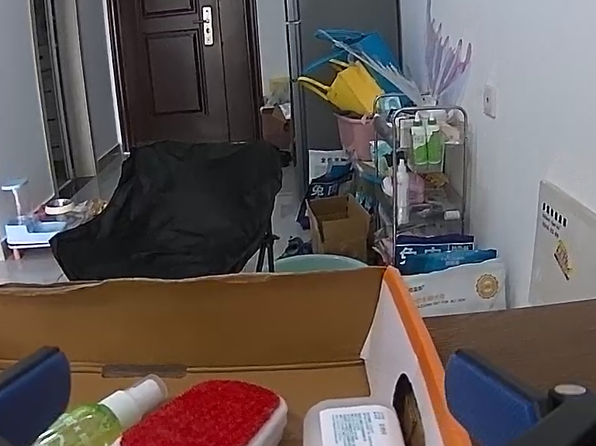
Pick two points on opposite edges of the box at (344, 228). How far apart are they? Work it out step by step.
True span ≈ 21.5 cm
Edge pixels: (311, 228), (369, 228)
Span in pixels = 369 − 311 = 58 px
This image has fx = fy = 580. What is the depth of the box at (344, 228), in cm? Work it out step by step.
Depth = focal length × true span / span in pixels = 580 × 21.5 / 58 = 215.0 cm
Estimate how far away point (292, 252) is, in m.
2.311
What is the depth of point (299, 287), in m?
0.347
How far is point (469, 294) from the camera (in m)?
1.476
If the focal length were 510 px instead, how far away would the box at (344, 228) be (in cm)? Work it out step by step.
Depth = focal length × true span / span in pixels = 510 × 21.5 / 58 = 189.1 cm
